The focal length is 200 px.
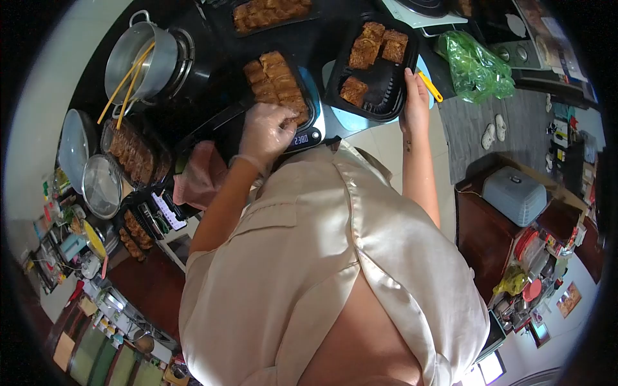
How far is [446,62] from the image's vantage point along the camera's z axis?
361mm

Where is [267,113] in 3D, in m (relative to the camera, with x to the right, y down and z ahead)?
(-0.072, -0.150, 0.326)

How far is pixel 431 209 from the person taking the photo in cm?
32.9

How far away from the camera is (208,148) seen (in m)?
0.415

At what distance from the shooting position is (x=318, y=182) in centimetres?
23.5

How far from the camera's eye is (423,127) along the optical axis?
0.290 meters

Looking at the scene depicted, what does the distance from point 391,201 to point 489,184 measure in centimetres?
137.7

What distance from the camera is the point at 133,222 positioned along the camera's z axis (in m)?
0.574

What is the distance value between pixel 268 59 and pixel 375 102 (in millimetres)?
242

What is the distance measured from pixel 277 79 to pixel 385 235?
360mm

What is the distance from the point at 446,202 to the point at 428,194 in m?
1.583

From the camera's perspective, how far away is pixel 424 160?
313mm

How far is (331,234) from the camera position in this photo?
194mm

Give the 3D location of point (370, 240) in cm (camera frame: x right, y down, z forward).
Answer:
(6.5, 4.5, 19.6)

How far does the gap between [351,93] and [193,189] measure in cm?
44.3

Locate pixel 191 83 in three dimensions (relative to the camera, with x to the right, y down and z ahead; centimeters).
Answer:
(-33.0, -32.1, 41.9)

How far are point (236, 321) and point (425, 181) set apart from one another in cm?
36.0

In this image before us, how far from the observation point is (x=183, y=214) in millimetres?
544
